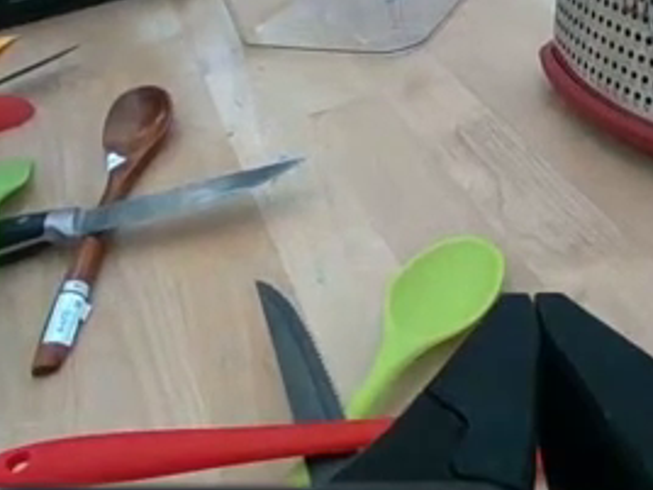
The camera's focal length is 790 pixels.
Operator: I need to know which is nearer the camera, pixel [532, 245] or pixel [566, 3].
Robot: pixel [532, 245]
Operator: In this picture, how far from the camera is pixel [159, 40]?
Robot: 621 millimeters
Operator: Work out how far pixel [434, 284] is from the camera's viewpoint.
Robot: 322 millimeters
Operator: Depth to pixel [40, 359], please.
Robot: 350 millimeters
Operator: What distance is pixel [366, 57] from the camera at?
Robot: 526 millimeters
